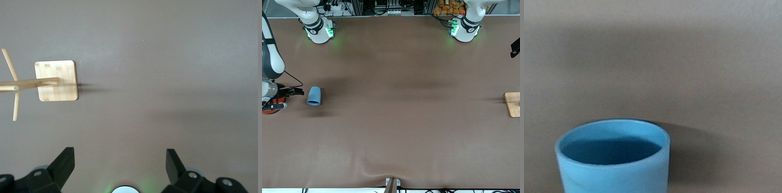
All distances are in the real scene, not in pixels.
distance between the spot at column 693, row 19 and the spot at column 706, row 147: 98 millimeters
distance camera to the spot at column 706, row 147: 279 millimeters
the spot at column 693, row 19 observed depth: 257 millimeters
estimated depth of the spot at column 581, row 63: 281 millimeters
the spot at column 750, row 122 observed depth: 267 millimeters
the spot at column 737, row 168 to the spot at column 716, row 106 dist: 54 millimeters
